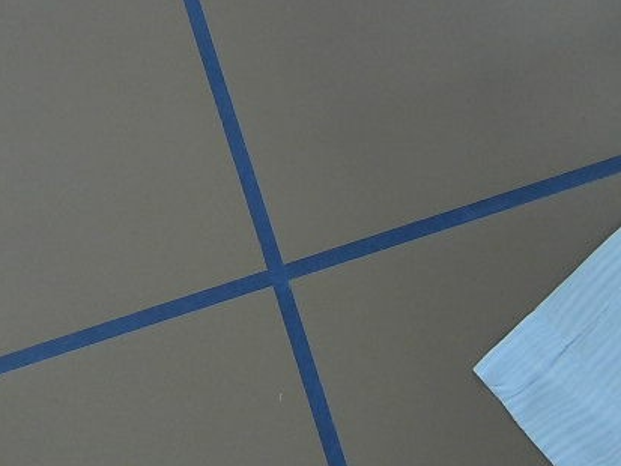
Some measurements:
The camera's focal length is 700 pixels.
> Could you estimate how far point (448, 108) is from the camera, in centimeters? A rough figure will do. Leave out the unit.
43
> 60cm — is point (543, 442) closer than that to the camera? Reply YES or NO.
YES
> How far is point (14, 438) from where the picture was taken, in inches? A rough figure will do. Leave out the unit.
16
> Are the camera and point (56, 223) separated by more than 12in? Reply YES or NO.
YES
